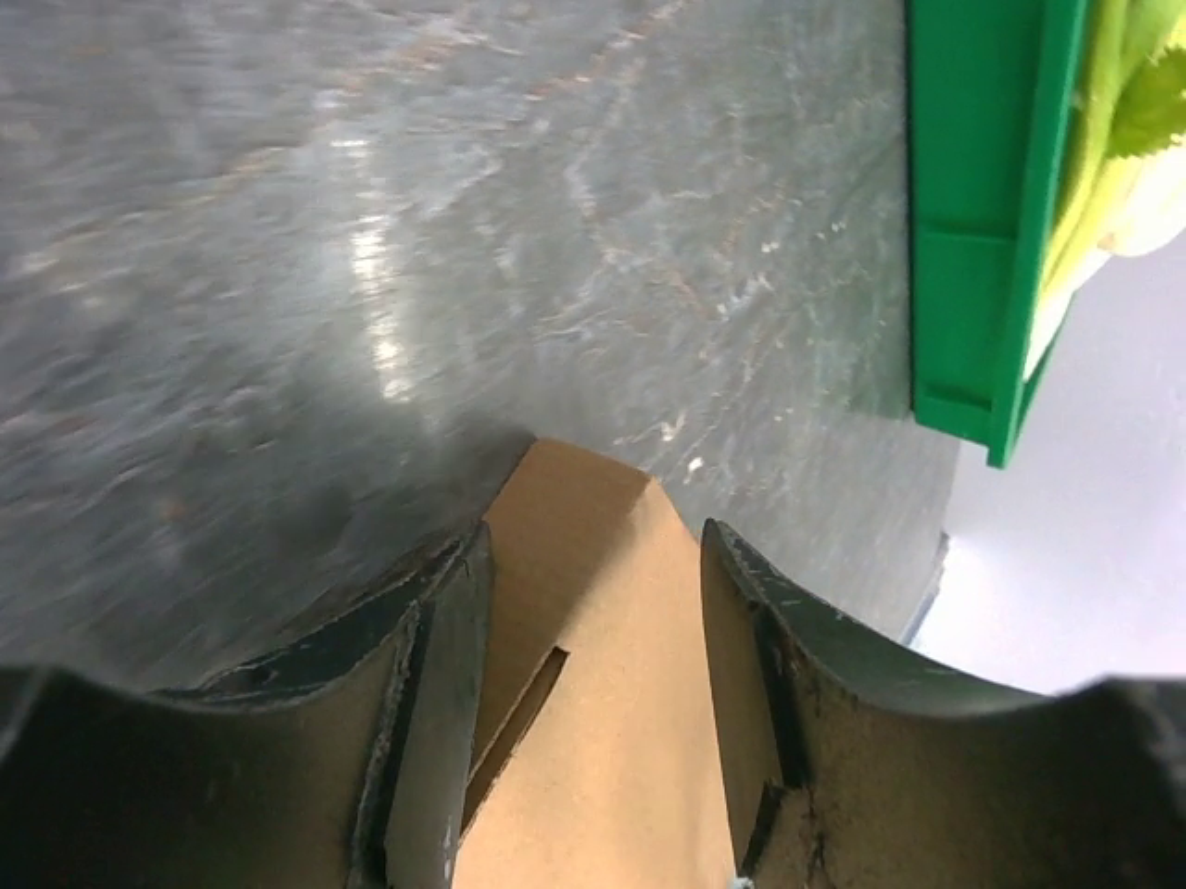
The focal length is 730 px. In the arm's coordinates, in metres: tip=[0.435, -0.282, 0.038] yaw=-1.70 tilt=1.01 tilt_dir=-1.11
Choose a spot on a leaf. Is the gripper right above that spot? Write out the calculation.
Leaf: pixel (1151, 110)
Going straight down, the gripper lands at: (593, 541)
Offset right in the image ≈ 0.250 m
Offset up in the image ≈ 0.090 m
Image right, in the arm's axes = (cos(yaw), sin(yaw)) = (cos(-1.70), sin(-1.70)) = (-0.129, -0.992)
Image up, in the arm's axes = (-sin(yaw), cos(yaw)) = (0.992, -0.129)
Move = offset right × image right + offset up × image up = 0.250 × (-0.129, -0.992) + 0.090 × (0.992, -0.129) = (0.057, -0.260) m
Goal = tip + move = (0.435, -0.282) + (0.057, -0.260) = (0.492, -0.542) m
Length of the move = √(0.057² + (-0.260)²) = 0.266 m
Lined up (within 0.02 m)? 0.266 ≥ 0.02, so no
